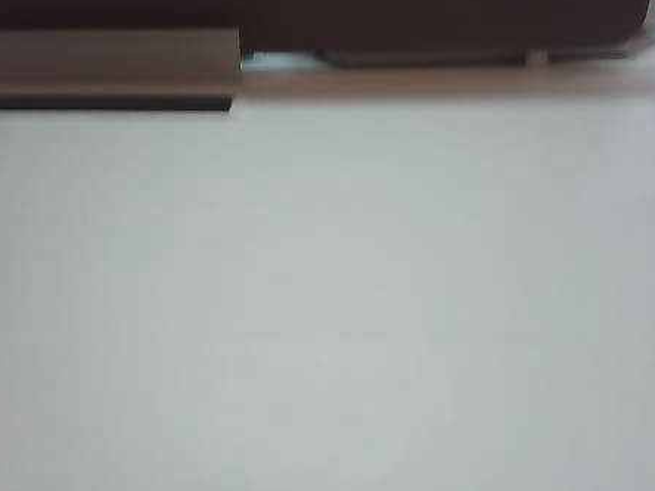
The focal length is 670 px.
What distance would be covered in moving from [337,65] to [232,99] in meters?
0.15

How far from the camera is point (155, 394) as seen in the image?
0.32 metres

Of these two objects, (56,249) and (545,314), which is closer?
(545,314)

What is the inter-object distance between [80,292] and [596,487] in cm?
29.0

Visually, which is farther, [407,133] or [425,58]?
[425,58]

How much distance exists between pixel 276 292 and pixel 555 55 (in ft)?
1.73

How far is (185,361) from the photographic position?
337 millimetres

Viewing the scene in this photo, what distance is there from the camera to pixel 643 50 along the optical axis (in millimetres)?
810

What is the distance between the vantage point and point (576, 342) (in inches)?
13.74

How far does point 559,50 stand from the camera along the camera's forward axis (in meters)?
0.74

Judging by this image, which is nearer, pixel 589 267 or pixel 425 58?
pixel 589 267

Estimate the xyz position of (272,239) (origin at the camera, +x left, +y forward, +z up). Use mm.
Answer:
(37, 443, 4)

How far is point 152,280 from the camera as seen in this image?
402 millimetres

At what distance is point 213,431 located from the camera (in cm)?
29.6

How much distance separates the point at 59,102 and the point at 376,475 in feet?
1.84

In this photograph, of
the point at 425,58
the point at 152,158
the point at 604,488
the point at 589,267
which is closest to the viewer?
the point at 604,488

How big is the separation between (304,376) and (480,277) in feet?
0.44

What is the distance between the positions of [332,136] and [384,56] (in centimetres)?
20.0

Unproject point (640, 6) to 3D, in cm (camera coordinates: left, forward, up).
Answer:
(-31.7, 70.7, 24.2)

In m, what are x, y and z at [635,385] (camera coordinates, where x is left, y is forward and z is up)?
(-0.145, 0.323, -0.067)

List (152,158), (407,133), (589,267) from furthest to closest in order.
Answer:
(407,133)
(152,158)
(589,267)

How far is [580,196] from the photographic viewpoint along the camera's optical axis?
49.0 centimetres

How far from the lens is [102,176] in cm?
53.1
